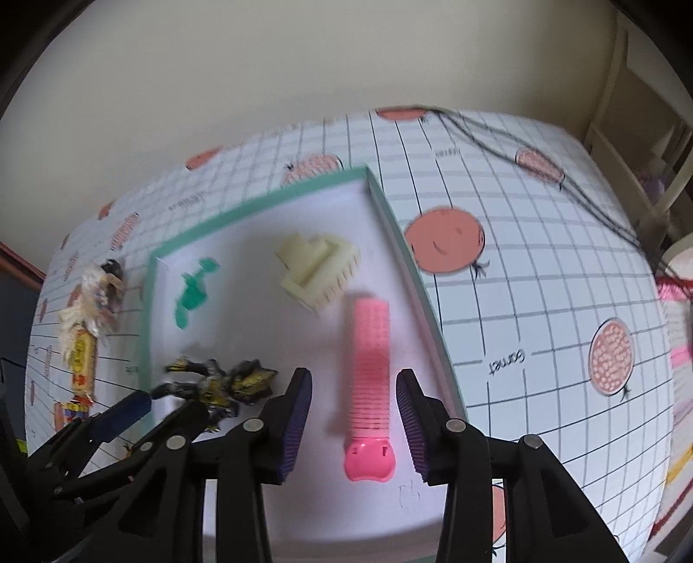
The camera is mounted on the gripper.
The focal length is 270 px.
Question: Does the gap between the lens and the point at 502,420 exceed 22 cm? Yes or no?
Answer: No

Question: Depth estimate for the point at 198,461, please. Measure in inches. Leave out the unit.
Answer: 2.5

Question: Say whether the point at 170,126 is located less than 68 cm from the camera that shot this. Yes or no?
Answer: Yes

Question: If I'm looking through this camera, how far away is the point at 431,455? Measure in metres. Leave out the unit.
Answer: 0.067

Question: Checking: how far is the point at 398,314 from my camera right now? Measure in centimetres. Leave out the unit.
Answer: 18.1

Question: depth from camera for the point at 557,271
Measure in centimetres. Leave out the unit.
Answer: 17.3

